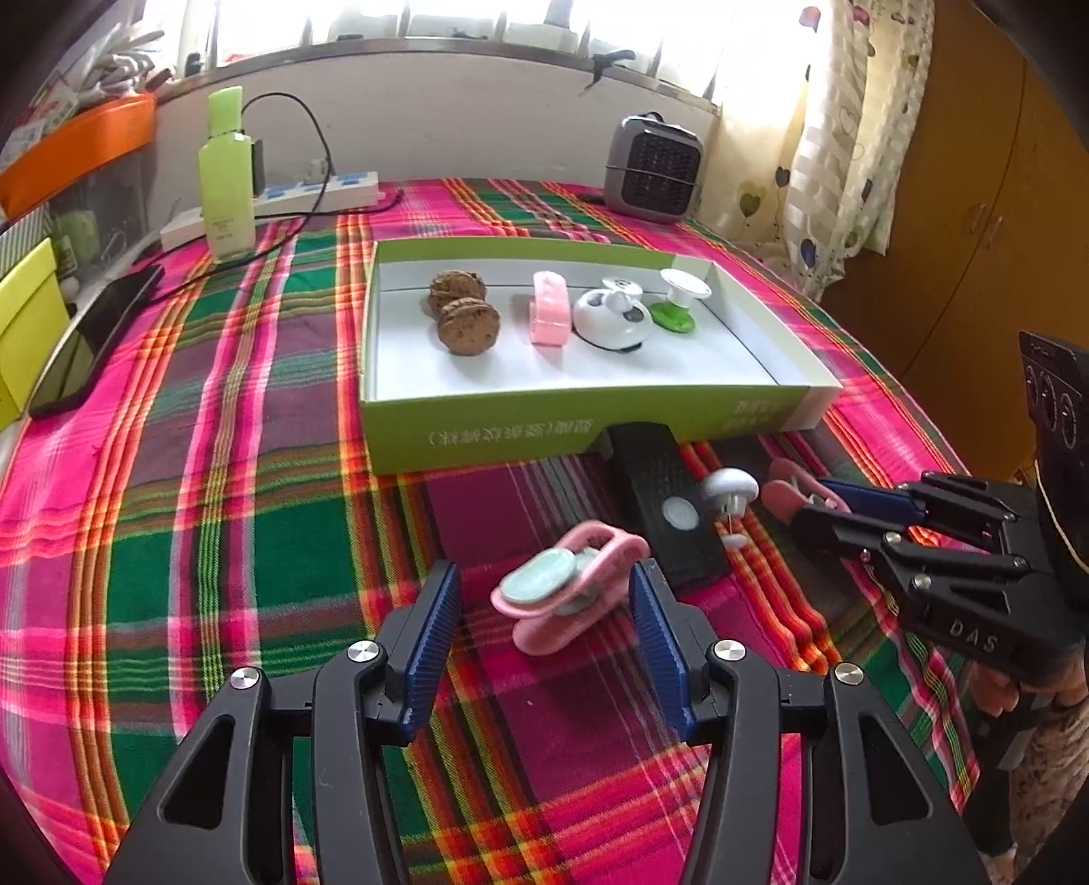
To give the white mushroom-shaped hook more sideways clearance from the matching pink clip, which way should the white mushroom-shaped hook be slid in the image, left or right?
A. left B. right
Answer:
B
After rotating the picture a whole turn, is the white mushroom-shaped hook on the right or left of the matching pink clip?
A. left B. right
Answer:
B
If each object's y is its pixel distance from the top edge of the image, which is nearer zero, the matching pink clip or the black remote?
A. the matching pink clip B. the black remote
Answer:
A
